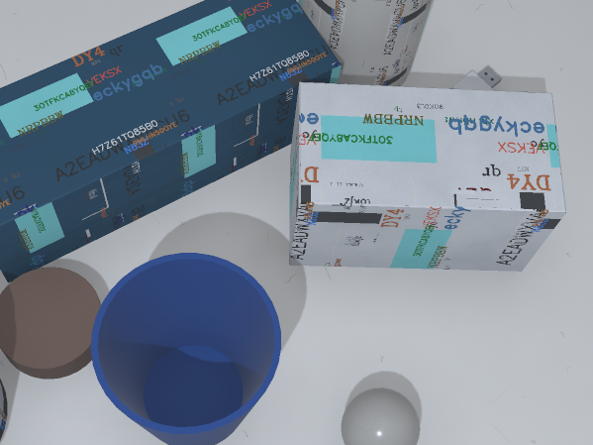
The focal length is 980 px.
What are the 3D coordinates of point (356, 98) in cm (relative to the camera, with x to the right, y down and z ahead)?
(3.1, -6.3, 49.8)

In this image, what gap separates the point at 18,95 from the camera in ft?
1.652

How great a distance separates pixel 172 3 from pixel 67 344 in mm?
231

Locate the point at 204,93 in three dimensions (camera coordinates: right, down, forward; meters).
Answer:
(-0.048, -0.067, 0.511)

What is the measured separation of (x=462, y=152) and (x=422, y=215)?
0.126ft

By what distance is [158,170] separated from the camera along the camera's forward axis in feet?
1.690

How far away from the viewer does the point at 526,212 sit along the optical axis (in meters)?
0.480

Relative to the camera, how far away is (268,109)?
1.718 ft

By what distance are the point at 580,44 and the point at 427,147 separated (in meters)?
0.193

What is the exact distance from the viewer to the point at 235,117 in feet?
1.675

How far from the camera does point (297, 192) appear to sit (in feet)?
1.599

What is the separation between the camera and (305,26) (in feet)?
1.748

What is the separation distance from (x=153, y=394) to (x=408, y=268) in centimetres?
15.6

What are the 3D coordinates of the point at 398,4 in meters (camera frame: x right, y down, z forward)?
(0.052, -0.112, 0.501)

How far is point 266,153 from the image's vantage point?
0.569m

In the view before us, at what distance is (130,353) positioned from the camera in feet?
1.560
